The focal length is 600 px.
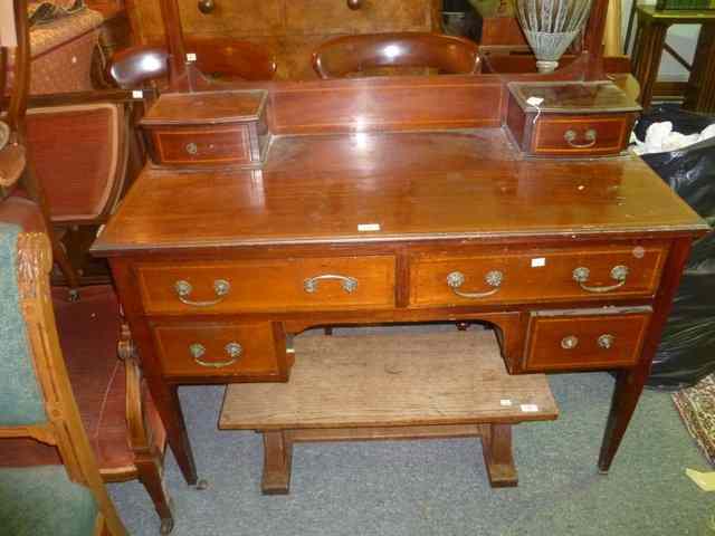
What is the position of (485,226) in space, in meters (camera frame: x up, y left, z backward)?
(0.10, -0.29, -1.37)

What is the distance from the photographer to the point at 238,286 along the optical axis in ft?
4.68

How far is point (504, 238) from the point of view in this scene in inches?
53.2

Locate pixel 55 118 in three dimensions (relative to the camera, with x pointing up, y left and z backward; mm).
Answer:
(528, 1070, -2131)

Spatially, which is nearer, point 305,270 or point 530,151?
point 305,270

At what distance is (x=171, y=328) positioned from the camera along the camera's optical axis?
1495 mm

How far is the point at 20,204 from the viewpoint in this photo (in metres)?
1.85

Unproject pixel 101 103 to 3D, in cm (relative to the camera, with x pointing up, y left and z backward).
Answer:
(58, 90, -211)

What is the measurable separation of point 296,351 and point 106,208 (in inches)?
35.1

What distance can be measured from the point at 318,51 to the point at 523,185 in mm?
864

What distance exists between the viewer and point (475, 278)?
4.71 ft

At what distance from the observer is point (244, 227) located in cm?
139

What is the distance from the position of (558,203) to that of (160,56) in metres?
1.42

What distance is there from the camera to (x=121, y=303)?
1.46m

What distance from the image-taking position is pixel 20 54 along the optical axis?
1825mm

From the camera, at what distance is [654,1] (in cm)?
401

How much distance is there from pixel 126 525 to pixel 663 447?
1.74 meters

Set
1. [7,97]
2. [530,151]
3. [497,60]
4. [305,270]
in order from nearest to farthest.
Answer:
[305,270] → [530,151] → [7,97] → [497,60]

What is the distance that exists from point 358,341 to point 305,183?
2.20 feet

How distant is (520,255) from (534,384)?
62 centimetres

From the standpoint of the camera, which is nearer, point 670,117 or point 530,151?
point 530,151

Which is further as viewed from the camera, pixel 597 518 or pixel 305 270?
pixel 597 518

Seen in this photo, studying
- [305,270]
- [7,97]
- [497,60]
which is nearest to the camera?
[305,270]
